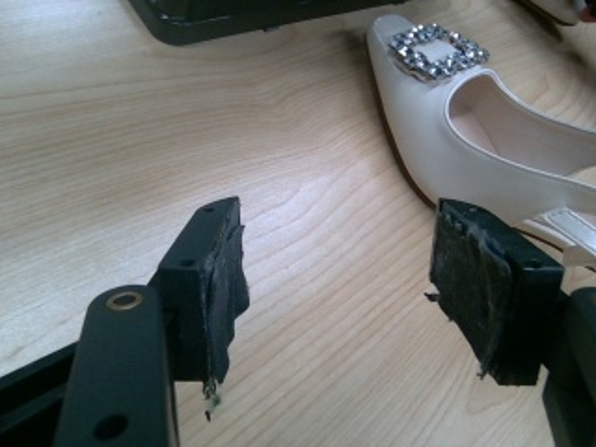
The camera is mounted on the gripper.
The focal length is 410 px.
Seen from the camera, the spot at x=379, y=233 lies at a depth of 20.7 cm.
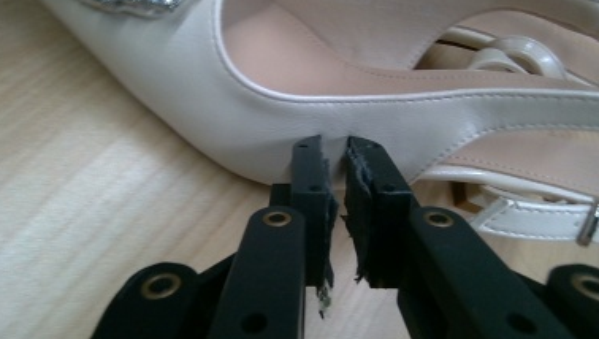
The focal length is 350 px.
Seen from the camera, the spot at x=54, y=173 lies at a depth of 10.0 cm.
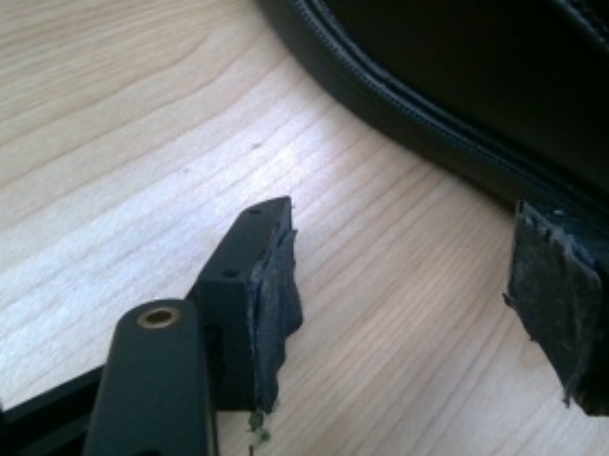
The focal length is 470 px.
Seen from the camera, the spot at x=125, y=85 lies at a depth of 12.9 cm.
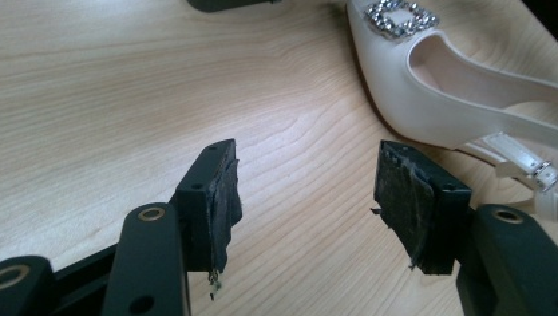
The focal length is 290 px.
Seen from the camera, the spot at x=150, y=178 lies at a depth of 14.5 cm.
